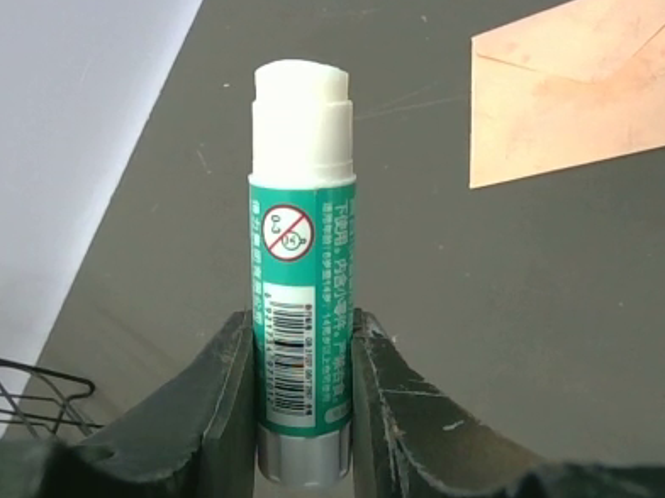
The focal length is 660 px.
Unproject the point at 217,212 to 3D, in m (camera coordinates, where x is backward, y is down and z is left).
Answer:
(-0.572, -0.032, 0.100)

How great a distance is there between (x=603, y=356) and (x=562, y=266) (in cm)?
5.3

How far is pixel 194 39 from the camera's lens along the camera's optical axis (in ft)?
2.311

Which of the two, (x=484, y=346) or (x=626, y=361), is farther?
(x=484, y=346)

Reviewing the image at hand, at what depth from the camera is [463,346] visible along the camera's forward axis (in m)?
0.379

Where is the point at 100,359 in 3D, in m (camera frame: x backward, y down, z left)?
(-0.616, 0.105, 0.219)

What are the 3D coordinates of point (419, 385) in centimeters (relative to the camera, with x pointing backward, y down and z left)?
(-10.2, 2.1, -1.3)

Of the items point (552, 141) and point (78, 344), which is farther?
point (78, 344)

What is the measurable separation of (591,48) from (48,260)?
0.580 meters

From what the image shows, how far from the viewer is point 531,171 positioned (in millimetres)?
387

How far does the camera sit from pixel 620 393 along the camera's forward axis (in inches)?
12.57

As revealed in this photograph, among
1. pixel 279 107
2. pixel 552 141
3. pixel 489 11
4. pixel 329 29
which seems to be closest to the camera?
pixel 279 107

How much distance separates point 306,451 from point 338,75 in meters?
0.069

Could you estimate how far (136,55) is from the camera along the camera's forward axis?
722 mm

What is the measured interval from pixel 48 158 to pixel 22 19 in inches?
5.53

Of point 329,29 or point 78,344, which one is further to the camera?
point 78,344

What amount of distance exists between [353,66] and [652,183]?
255 mm

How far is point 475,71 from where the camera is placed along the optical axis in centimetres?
43.8

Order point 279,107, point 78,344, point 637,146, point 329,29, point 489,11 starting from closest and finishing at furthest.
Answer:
point 279,107, point 637,146, point 489,11, point 329,29, point 78,344

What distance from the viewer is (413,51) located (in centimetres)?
48.3

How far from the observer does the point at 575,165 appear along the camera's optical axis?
371 millimetres

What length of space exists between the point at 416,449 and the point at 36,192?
2.277 feet

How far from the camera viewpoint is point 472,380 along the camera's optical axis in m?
0.369
